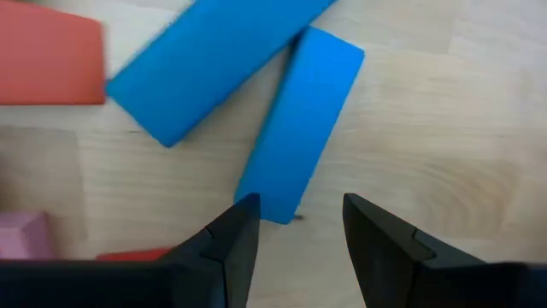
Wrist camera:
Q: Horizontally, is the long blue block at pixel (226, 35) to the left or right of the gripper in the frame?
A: left
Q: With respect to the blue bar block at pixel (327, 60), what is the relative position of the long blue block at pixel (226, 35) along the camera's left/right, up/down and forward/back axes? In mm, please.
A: 36 mm left, 5 mm up and 9 mm back
